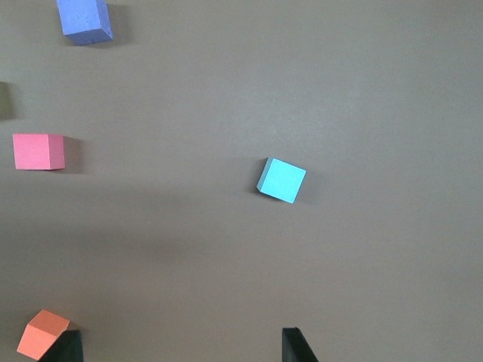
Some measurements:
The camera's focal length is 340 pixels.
Query: How far is it, along the gripper's heading, from the fingertips to the light blue block, in mm?
Result: 404mm
Query: Sideways adjustment for the light blue block, in mm?
Result: 137mm to the right
Query: In image space from the wrist cam, does the gripper go up or down toward the light blue block?
Result: Up
